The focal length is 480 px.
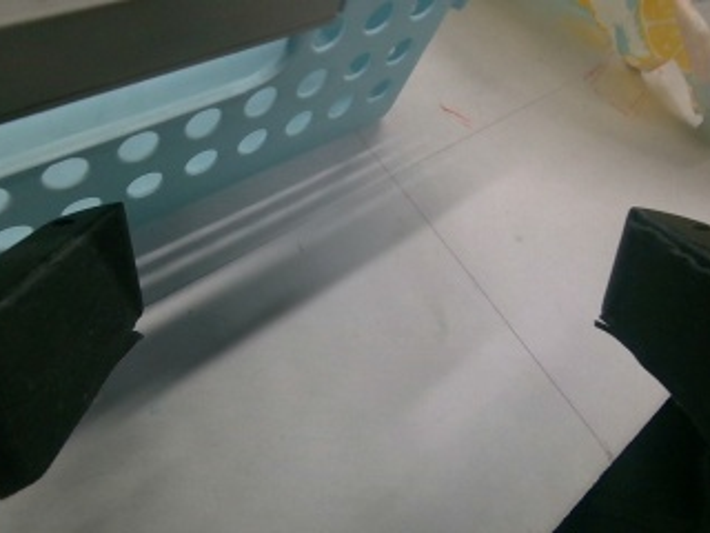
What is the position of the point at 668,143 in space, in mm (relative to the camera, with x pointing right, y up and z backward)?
(136, 53, -211)

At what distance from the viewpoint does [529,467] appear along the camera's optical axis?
13.3 centimetres

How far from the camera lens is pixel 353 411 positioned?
12.6cm

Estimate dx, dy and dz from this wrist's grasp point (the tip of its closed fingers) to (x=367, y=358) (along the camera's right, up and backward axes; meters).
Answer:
(0.002, -0.030, -0.025)

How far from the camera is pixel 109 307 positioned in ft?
0.253

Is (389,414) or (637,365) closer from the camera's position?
(389,414)

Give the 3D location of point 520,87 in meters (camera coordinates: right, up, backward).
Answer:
(0.068, 0.073, -0.199)

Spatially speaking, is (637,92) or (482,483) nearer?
(482,483)

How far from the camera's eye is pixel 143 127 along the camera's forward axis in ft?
0.300

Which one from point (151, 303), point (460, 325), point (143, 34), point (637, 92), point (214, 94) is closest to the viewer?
point (143, 34)

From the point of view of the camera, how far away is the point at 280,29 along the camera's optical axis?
0.077 meters

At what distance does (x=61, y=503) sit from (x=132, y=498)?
1.4 cm

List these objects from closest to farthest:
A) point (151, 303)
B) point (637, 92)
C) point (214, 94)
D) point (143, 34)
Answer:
point (143, 34), point (214, 94), point (151, 303), point (637, 92)

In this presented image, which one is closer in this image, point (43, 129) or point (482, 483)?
point (43, 129)

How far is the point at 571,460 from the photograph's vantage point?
0.450 ft

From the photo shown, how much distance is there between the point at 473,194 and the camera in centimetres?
16.8

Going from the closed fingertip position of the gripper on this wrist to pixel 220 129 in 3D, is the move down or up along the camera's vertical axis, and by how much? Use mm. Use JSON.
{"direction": "up", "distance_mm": 27}

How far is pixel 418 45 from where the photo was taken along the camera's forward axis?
136 mm

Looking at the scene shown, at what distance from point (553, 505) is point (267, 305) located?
9.4 centimetres

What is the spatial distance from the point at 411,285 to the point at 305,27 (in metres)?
0.085

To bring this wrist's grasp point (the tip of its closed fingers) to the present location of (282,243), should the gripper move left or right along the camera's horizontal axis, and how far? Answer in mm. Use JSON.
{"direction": "left", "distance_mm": 22}

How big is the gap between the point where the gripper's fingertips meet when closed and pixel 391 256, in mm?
42

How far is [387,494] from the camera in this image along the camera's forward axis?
12.0cm

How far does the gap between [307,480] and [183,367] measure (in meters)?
0.041

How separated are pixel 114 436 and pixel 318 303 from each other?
60 millimetres

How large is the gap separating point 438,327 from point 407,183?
0.050m

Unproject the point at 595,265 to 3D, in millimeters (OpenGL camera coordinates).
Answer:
(84, 0, -170)
